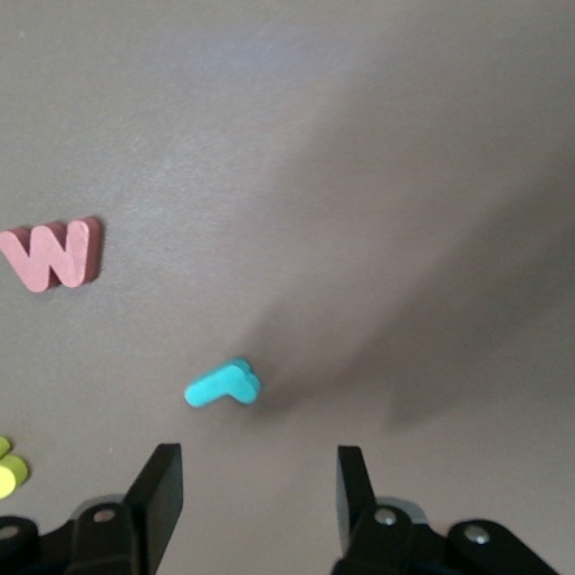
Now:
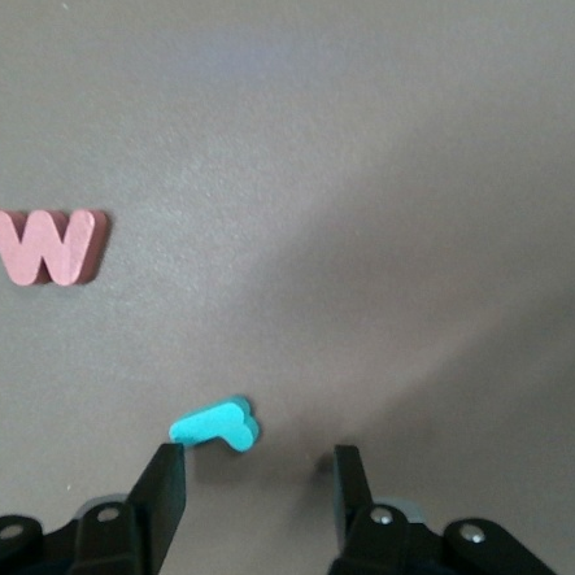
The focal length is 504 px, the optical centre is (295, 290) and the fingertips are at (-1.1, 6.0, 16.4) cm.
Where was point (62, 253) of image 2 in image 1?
[67, 260]
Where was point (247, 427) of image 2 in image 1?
[249, 384]
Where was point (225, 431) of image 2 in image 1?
[231, 389]
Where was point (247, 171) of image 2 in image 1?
[213, 165]
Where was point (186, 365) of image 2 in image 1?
[189, 338]
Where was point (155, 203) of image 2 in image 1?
[138, 203]
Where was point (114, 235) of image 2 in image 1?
[108, 236]
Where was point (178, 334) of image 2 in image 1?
[178, 313]
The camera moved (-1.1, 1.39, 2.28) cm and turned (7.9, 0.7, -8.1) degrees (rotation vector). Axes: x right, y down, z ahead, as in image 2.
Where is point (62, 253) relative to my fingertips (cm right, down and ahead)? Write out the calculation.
In image 1: (67, 260)
Lens distortion: small
Without the rotation = (67, 260) rotated by (-7.9, -0.7, 8.1) degrees = (62, 297)
Shift in y = 297 - 253 = 44 px
Pixels from centre = 297 - 290 = 7 px
Depth = (focal length * move down - pixels from centre * move ahead) / shift = (504 * 1.39 - 7 * 2.28) / 44 = (700.56 - 15.96) / 44 = 684.6 / 44 = 15.6 cm
Right of the camera = (x - centre x) * depth / focal length = (62 - 295) * 15.6 / 504 = -7.2 cm
Down from the camera = (y - centre y) * depth / focal length = (253 - 290) * 15.6 / 504 = -1.1 cm
Offset = (right, down, depth) - fingertips = (-7.2, -1.1, 15.6) - (-1.1, 6.0, 16.4) = (-6.1, -7.1, -0.8) cm
Would closing now pinch that exact spot? no
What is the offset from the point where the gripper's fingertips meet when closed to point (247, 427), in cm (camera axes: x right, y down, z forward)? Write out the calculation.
In image 1: (249, 384)
Lens distortion: small
Without the rotation = (249, 384) rotated by (-7.9, -0.7, 8.1) degrees = (223, 450)
Shift in x = 223 - 247 = -24 px
Pixels from centre = 223 - 295 = -72 px
Depth = (focal length * move right - pixels from centre * move ahead) / shift = (504 * (-1.1) - (-72) * 2.28) / (-24) = (-554.4 - (-164.16)) / (-24) = -390.24 / (-24) = 16.3 cm
Right of the camera = (x - centre x) * depth / focal length = (247 - 295) * 16.3 / 504 = -1.6 cm
Down from the camera = (y - centre y) * depth / focal length = (427 - 290) * 16.3 / 504 = 4.4 cm
Offset = (right, down, depth) - fingertips = (-1.6, 4.4, 16.3) - (-1.1, 6.0, 16.4) = (-0.5, -1.6, -0.1) cm
Would closing now pinch that exact spot? maybe
